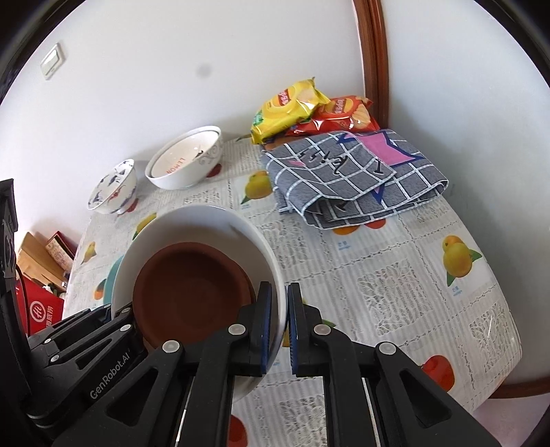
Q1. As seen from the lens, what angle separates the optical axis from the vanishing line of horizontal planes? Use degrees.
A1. 50

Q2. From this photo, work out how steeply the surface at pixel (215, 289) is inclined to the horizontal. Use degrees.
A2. 24

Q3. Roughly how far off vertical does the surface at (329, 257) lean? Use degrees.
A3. 90

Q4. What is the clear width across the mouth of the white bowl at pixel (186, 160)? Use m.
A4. 0.19

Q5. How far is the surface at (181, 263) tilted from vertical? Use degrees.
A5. 43

